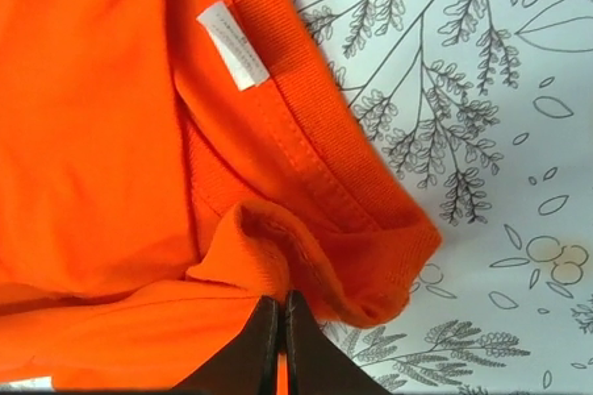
### If the orange cloth at [87, 210] were slid sideways to the farther side edge of the photo, which edge would it reach, left or right?
A) right
B) left
A)

### Would the orange cloth at [87, 210] mostly fit inside a crop of the image's left half?
A) yes
B) no
A)

